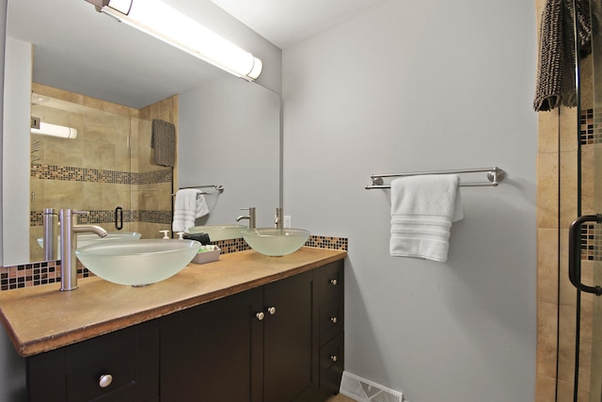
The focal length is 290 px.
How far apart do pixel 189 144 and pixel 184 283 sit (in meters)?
0.79

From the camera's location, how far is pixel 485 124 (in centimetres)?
132

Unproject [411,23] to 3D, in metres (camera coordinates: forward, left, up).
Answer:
(1.52, -0.58, 0.94)

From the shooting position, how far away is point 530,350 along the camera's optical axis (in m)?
1.22

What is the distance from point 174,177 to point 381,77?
1248mm

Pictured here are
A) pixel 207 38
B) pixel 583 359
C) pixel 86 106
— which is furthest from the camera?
pixel 207 38

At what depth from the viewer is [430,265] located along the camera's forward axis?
1.45 m

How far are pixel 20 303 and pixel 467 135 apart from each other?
1829 mm

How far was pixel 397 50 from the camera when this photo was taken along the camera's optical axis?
5.14 feet

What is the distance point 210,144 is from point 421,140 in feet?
3.80

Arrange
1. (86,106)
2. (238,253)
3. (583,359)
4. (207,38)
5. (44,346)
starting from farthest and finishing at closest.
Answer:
1. (238,253)
2. (207,38)
3. (86,106)
4. (583,359)
5. (44,346)

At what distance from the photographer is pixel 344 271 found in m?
1.75

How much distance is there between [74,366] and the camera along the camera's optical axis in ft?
2.35

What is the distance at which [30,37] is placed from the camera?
105 centimetres

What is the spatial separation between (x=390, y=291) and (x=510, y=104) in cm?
106

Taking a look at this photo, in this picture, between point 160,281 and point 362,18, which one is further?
point 362,18

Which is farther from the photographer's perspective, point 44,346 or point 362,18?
point 362,18

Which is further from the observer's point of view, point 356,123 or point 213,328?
point 356,123

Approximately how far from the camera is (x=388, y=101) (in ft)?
5.24

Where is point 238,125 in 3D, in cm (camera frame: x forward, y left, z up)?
(184, 40, 48)

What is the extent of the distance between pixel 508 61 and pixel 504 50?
0.06m

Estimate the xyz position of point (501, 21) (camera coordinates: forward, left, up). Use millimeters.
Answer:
(1288, -896, 801)

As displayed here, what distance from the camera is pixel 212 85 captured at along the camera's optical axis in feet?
5.43
